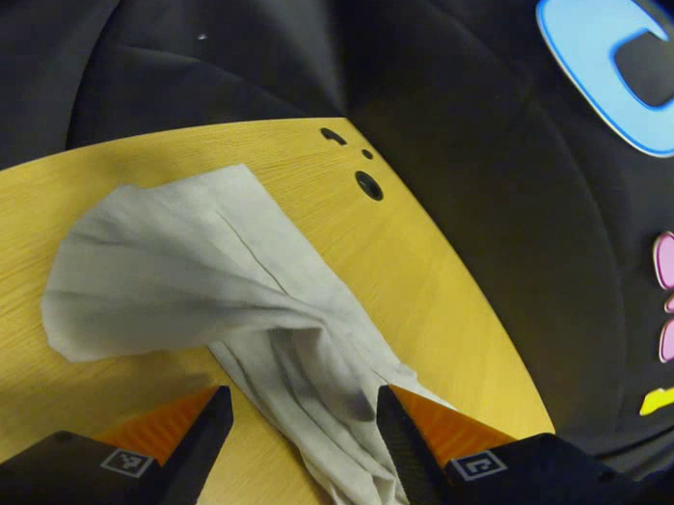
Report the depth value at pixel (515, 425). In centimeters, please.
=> The depth is 39.9 cm.
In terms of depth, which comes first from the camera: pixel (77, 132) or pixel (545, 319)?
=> The closer one is pixel (77, 132).
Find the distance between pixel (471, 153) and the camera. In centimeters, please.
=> Close to 42.4 cm.
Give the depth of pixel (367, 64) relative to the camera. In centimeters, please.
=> Its depth is about 42.5 cm.
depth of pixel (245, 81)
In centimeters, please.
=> That's 45.7 cm.
